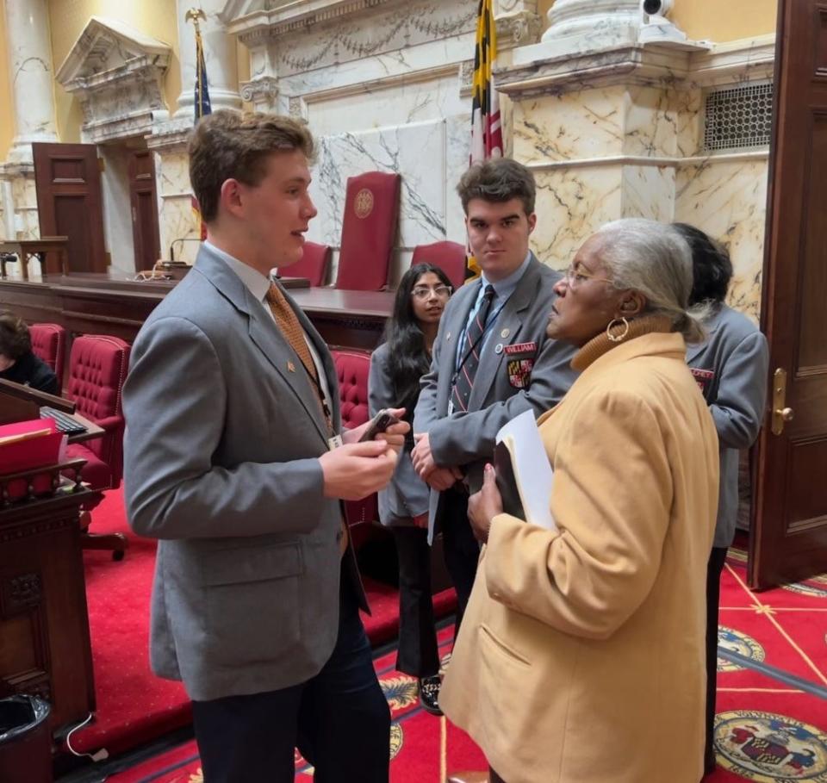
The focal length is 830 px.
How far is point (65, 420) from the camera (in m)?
3.02
